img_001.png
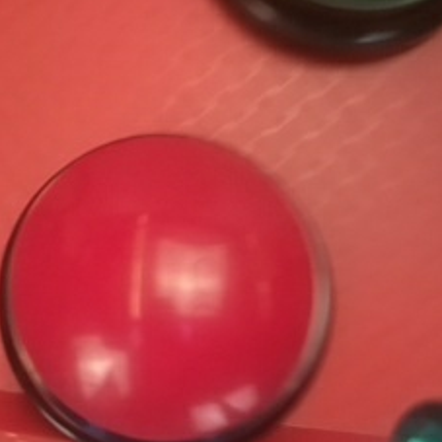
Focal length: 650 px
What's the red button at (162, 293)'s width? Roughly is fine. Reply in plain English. The width across the red button at (162, 293) works out to 74 millimetres.
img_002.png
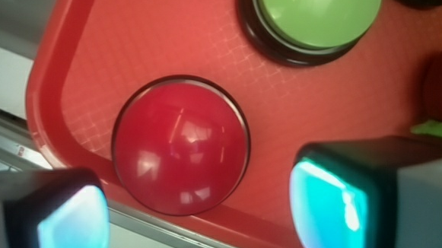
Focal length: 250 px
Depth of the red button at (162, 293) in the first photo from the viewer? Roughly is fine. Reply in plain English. The red button at (162, 293) in the first photo appears at a camera distance of 141 millimetres.
